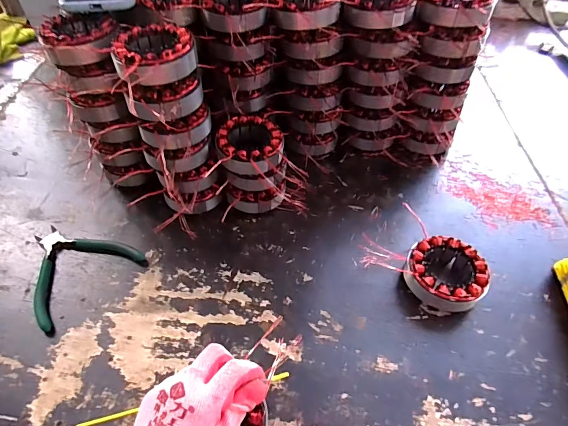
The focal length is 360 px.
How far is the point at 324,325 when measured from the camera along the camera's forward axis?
0.418m

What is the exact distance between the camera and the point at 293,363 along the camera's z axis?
388 mm

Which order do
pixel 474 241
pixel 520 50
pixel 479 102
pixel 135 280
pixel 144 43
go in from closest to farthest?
pixel 144 43, pixel 135 280, pixel 474 241, pixel 479 102, pixel 520 50

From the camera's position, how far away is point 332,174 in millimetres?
584

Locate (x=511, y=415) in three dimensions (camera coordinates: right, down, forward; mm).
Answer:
(218, 195, 368)

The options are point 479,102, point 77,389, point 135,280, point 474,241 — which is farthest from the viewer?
point 479,102

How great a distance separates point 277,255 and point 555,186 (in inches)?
16.94

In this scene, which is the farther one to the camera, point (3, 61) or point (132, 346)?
point (3, 61)

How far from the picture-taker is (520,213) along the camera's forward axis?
1.752 feet

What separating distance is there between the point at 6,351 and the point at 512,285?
0.591 m

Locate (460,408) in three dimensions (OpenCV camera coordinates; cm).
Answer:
(17.2, 19.1, 37.0)

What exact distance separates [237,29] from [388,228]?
1.063 ft

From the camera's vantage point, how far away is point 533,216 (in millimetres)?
531

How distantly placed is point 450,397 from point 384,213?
0.796 ft

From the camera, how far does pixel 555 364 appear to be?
0.402 m

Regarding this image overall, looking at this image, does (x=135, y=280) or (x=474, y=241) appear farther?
(x=474, y=241)

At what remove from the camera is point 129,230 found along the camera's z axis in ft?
1.642

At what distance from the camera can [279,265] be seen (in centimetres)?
46.9

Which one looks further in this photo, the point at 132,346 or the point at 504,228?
the point at 504,228

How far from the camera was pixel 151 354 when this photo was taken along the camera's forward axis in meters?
0.384

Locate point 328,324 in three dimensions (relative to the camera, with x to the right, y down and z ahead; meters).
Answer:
(0.049, 0.127, 0.420)

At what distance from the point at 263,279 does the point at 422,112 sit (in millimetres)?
352

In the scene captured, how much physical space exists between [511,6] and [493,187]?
581 millimetres
